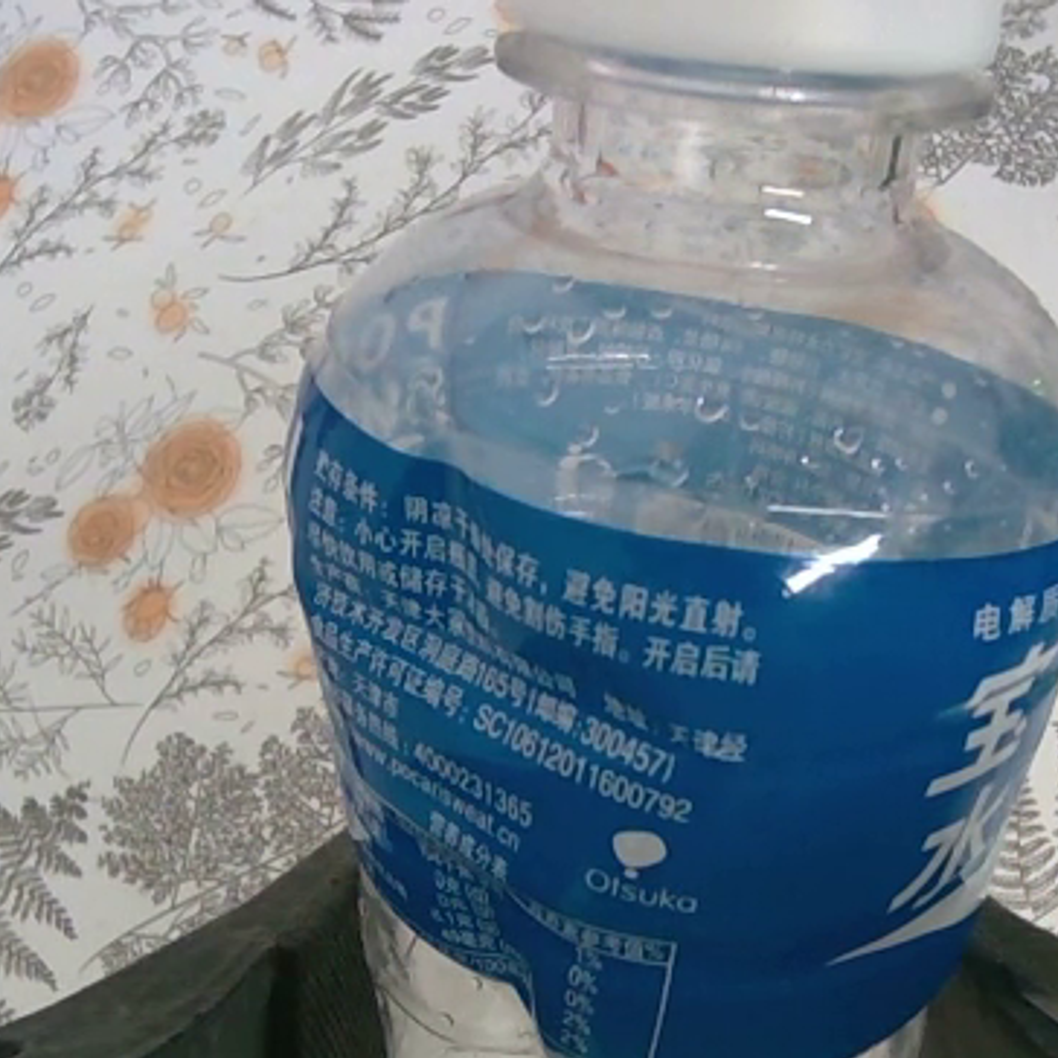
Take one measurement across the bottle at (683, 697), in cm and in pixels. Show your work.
Real span ≈ 5.5 cm
Opposite edges: (329, 697), (1050, 697)
Span in the image = 1050 - 329 = 721 px
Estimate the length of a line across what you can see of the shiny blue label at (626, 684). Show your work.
Real span ≈ 5.6 cm
Opposite edges: (311, 634), (1031, 749)
Span in the image = √((1031 - 311)² + (749 - 634)²) = 729 px
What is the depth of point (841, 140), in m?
0.082
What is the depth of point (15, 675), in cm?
41.8
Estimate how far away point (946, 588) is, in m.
0.073
